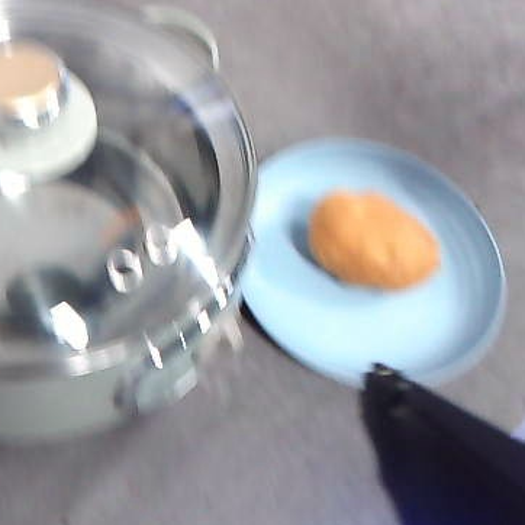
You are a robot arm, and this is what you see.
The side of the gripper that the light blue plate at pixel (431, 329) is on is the right.
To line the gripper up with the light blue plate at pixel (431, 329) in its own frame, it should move 18.3 centimeters right and 14.2 centimeters down.
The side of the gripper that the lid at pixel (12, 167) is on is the left.
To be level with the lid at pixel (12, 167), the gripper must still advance 18.7 centimeters.
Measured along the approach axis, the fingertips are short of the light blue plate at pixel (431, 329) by 30.5 centimeters.
